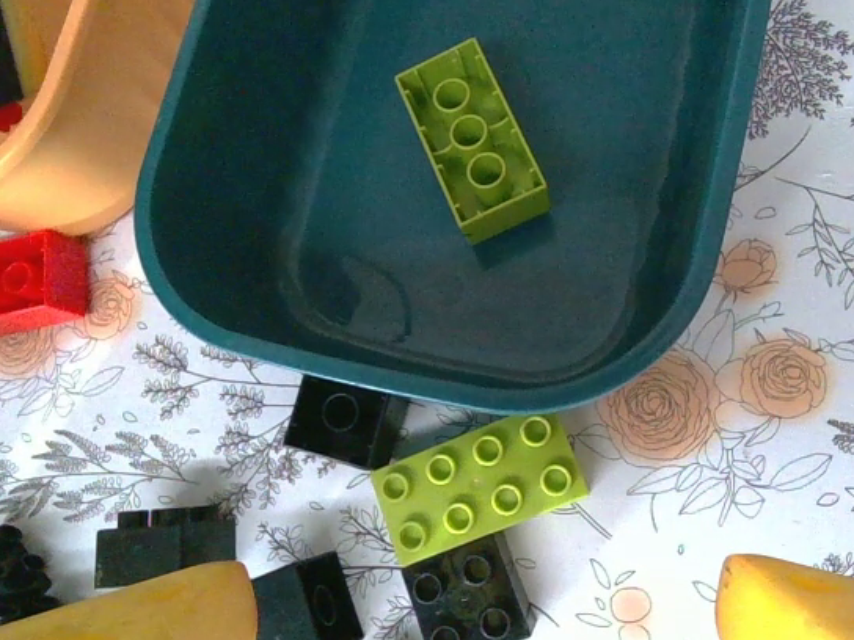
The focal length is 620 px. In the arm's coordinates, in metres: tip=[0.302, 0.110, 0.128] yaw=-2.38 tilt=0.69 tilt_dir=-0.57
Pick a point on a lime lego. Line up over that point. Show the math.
Lime lego: at (476, 483)
Spot straight below the gripper: (550, 541)
Error right in the image ≈ -0.021 m
Error up in the image ≈ 0.019 m
Image right, in the arm's axes = (cos(yaw), sin(yaw)) = (cos(-2.38), sin(-2.38)) = (-0.724, -0.690)
Image up, in the arm's axes = (-sin(yaw), cos(yaw)) = (0.690, -0.724)
Move = error right × image right + error up × image up = -0.021 × (-0.724, -0.690) + 0.019 × (0.690, -0.724) = (0.028, 0.001) m
New position = tip + move = (0.302, 0.110) + (0.028, 0.001) = (0.330, 0.111) m
Distance to move = √(0.028² + 0.001²) = 0.028 m
Lined up before moving (within 0.02 m)? 0.028 ≥ 0.02, so no
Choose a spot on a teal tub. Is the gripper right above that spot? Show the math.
Teal tub: at (710, 217)
Spot straight below the gripper: (550, 541)
Error right in the image ≈ 0.048 m
Error up in the image ≈ 0.078 m
Image right, in the arm's axes = (cos(yaw), sin(yaw)) = (cos(-2.38), sin(-2.38)) = (-0.724, -0.690)
Image up, in the arm's axes = (-sin(yaw), cos(yaw)) = (0.690, -0.724)
Move = error right × image right + error up × image up = 0.048 × (-0.724, -0.690) + 0.078 × (0.690, -0.724) = (0.019, -0.090) m
New position = tip + move = (0.302, 0.110) + (0.019, -0.090) = (0.321, 0.020) m
Distance to move = √(0.019² + (-0.090)²) = 0.092 m
Lined up (within 0.02 m)? 0.092 ≥ 0.02, so no
